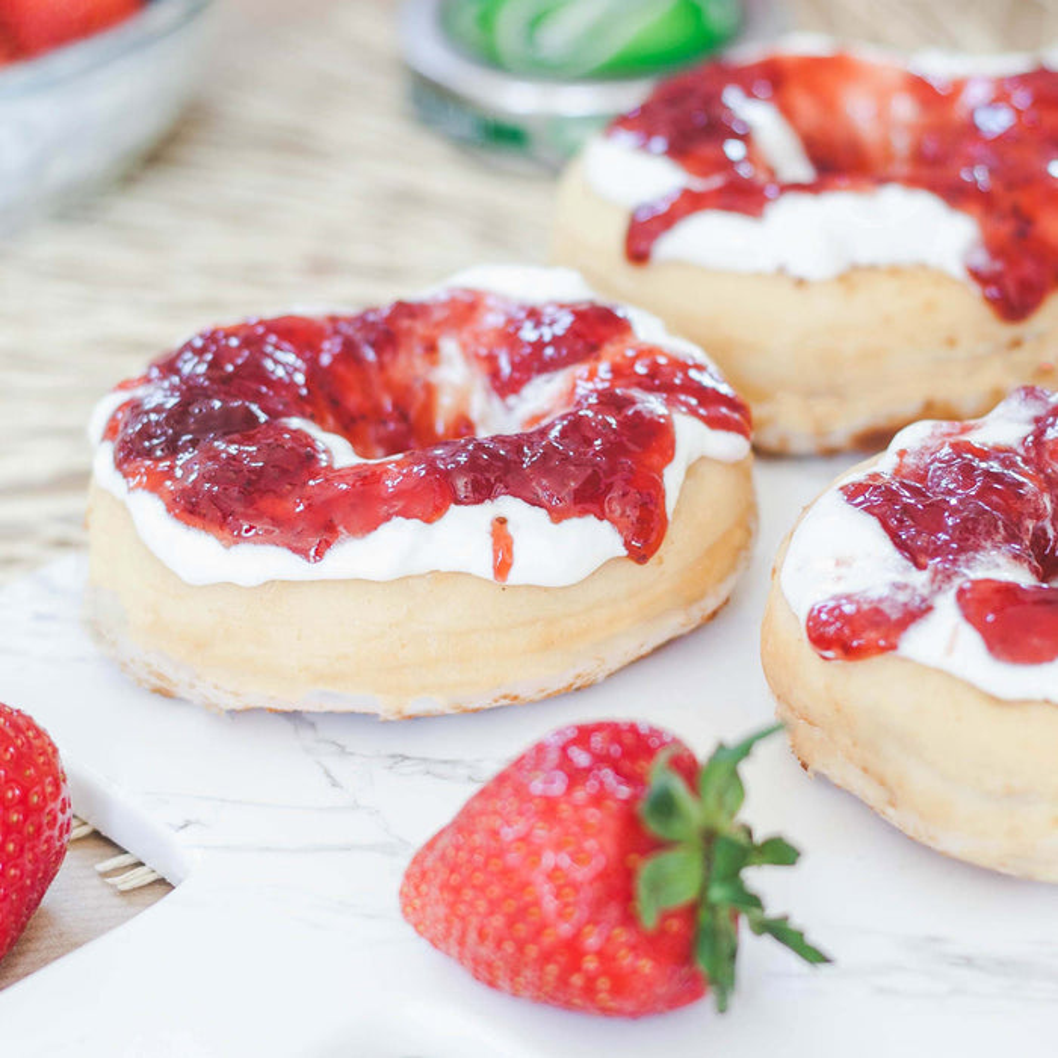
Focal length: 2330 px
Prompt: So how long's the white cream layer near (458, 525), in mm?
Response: 76 mm.

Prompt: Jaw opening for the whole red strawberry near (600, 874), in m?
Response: 0.031 m.

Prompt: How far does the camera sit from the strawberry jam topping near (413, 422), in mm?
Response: 340 mm.

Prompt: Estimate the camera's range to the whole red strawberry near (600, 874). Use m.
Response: 0.249 m.

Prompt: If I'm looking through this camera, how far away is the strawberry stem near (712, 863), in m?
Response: 0.247 m.

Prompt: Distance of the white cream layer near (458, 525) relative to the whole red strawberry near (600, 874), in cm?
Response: 6.1 cm.

